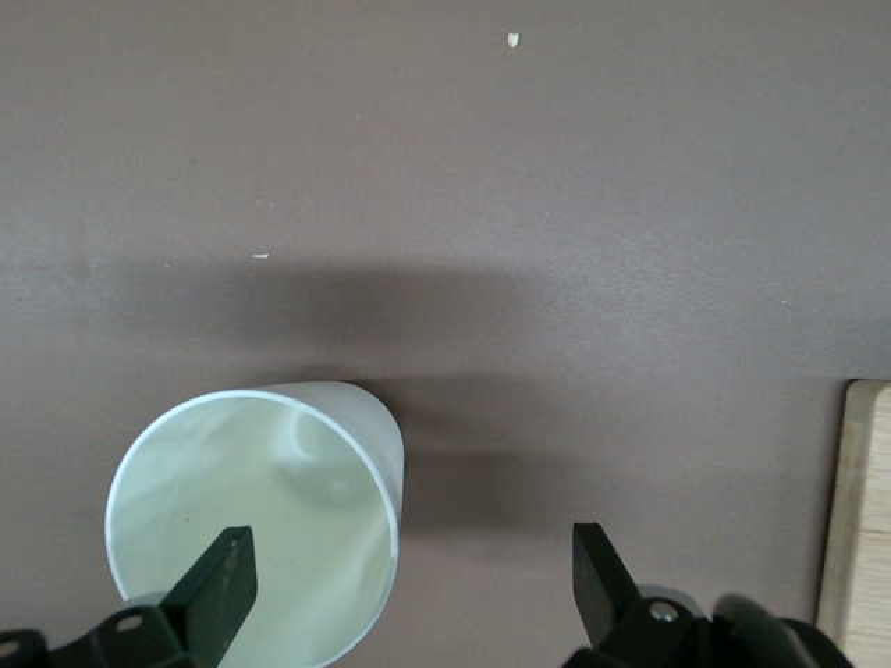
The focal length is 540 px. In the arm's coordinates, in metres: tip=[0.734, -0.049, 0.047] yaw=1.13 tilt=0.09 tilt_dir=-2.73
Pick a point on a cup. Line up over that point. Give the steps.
Cup: at (298, 459)
Spot straight below the gripper: (413, 532)
Error right in the image ≈ -0.053 m
Error up in the image ≈ 0.007 m
Image right, in the arm's axes = (cos(yaw), sin(yaw)) = (cos(1.13), sin(1.13)) = (0.427, 0.904)
Image up, in the arm's axes = (-sin(yaw), cos(yaw)) = (-0.904, 0.427)
Move = error right × image right + error up × image up = -0.053 × (0.427, 0.904) + 0.007 × (-0.904, 0.427) = (-0.029, -0.045) m
Goal = tip + move = (0.734, -0.049) + (-0.029, -0.045) = (0.705, -0.094) m
Distance to move = √((-0.029)² + (-0.045)²) = 0.054 m
Lined up before moving (within 0.02 m)? 0.054 ≥ 0.02, so no
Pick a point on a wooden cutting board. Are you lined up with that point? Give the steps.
Wooden cutting board: at (855, 597)
Spot straight below the gripper: (413, 532)
Error right in the image ≈ 0.155 m
Error up in the image ≈ -0.038 m
Image right, in the arm's axes = (cos(yaw), sin(yaw)) = (cos(1.13), sin(1.13)) = (0.427, 0.904)
Image up, in the arm's axes = (-sin(yaw), cos(yaw)) = (-0.904, 0.427)
Move = error right × image right + error up × image up = 0.155 × (0.427, 0.904) + (-0.038) × (-0.904, 0.427) = (0.101, 0.124) m
Goal = tip + move = (0.734, -0.049) + (0.101, 0.124) = (0.835, 0.075) m
Distance to move = √(0.101² + 0.124²) = 0.160 m
Lined up (within 0.02 m)? 0.160 ≥ 0.02, so no
